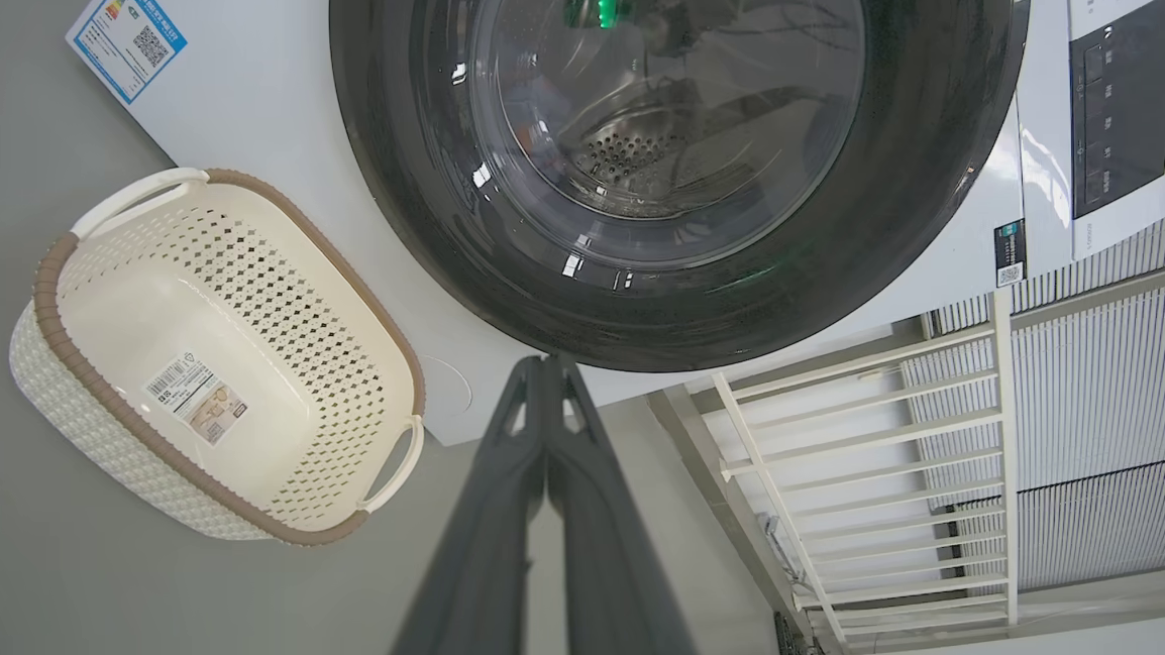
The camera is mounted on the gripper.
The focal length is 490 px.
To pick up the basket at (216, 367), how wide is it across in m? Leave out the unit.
0.276
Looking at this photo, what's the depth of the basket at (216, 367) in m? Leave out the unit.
0.450
